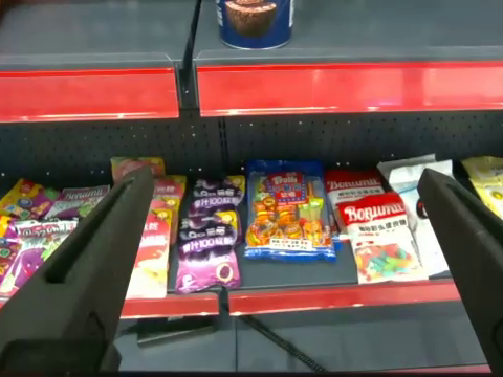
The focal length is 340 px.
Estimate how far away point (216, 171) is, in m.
0.74
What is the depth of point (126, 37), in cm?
30.2
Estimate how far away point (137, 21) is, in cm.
32.6
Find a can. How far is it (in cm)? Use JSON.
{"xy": [255, 20], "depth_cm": 26.9}
